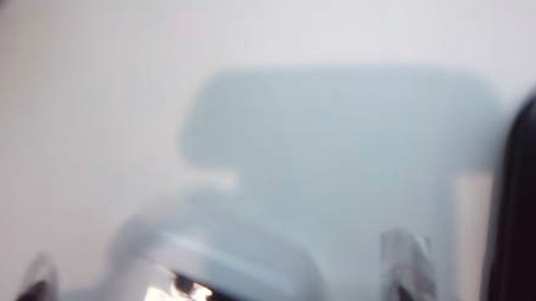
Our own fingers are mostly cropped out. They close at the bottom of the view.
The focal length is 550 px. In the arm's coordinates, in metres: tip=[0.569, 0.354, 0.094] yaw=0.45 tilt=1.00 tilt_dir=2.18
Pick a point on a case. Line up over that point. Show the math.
Case: pixel (216, 283)
Where the gripper would land: (263, 300)
Gap right in the image ≈ -0.010 m
Gap up in the image ≈ 0.004 m
Image right, in the arm's axes = (cos(yaw), sin(yaw)) = (cos(0.45), sin(0.45)) = (0.900, 0.435)
Image up, in the arm's axes = (-sin(yaw), cos(yaw)) = (-0.435, 0.900)
Move = gap right × image right + gap up × image up = -0.010 × (0.900, 0.435) + 0.004 × (-0.435, 0.900) = (-0.011, -0.001) m
New position = tip + move = (0.569, 0.354) + (-0.011, -0.001) = (0.558, 0.353) m
Distance to move = √((-0.011)² + (-0.001)²) = 0.011 m
Already lined up (within 0.02 m)? 0.011 < 0.02, so yes
